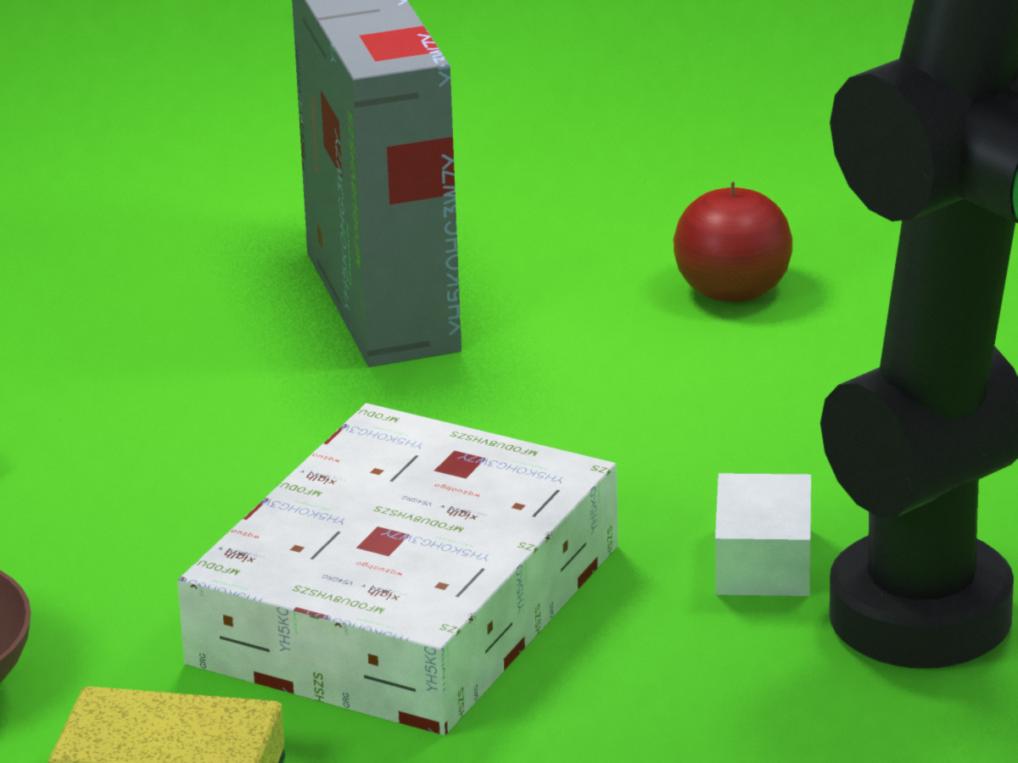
estimated depth of the block located at x=763, y=535: 8 ft
farther target (the spot at x=897, y=40, the spot at x=338, y=451): The spot at x=897, y=40
estimated depth of the box located at x=379, y=175: 9 ft
depth difference (the spot at x=827, y=108 farther than the spot at x=216, y=555): 2 ft
the spot at x=852, y=113 camera depth: 7 ft
the spot at x=897, y=581 distance from lens: 8 ft
the spot at x=366, y=192 depth (from camera): 9 ft
